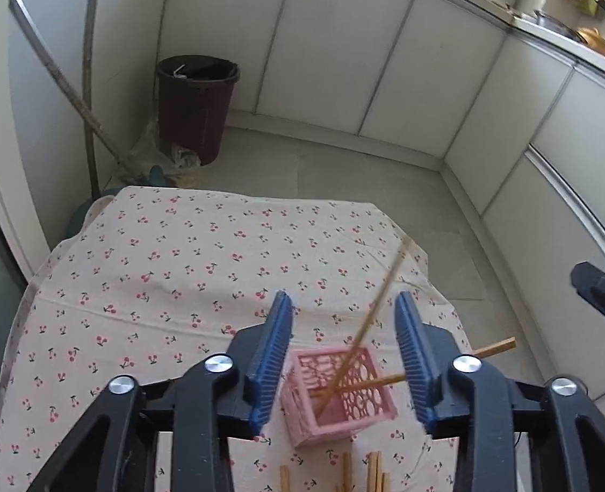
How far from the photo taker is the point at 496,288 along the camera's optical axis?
94.2 centimetres

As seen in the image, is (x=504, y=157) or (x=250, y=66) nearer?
(x=504, y=157)

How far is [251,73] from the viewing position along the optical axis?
1025 mm

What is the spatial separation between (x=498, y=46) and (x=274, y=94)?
0.87 metres

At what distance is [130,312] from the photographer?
1.184 feet

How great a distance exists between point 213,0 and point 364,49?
53.9cm

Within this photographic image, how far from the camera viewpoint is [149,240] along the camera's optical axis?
0.44 metres

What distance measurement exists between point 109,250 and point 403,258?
17.79 inches

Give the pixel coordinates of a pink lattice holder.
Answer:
(337, 403)

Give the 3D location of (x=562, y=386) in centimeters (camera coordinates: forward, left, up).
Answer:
(5.9, -6.3, -3.8)

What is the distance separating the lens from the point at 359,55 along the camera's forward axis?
98.3cm

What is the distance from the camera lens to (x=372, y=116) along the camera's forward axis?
1.17 m

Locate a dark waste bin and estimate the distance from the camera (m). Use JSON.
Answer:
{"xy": [196, 106], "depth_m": 0.830}

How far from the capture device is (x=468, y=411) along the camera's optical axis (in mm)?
64

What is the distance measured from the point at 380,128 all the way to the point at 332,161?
0.23 meters

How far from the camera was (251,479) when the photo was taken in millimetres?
268

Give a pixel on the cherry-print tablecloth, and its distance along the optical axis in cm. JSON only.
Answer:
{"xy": [174, 257], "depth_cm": 42.8}

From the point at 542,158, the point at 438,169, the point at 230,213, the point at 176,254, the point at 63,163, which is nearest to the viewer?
the point at 176,254

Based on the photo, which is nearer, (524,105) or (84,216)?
(84,216)

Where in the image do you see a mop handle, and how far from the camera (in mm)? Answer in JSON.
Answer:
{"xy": [88, 47], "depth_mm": 403}

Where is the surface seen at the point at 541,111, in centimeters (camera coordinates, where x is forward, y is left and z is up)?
(75.5, -71.9, 40.5)
